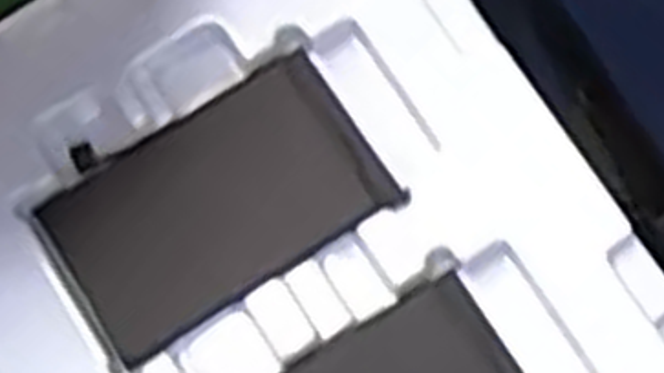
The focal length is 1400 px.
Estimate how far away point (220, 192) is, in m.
0.351
